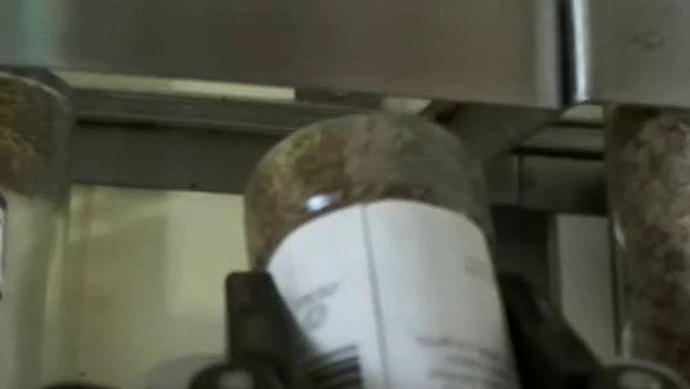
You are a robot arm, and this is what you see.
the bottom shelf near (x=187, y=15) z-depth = 17.3 centimeters
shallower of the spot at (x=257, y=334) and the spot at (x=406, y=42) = the spot at (x=257, y=334)
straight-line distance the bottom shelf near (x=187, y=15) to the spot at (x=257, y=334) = 6.3 centimeters
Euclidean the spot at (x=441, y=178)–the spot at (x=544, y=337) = 3.1 centimeters
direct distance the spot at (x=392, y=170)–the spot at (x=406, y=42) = 3.3 centimeters
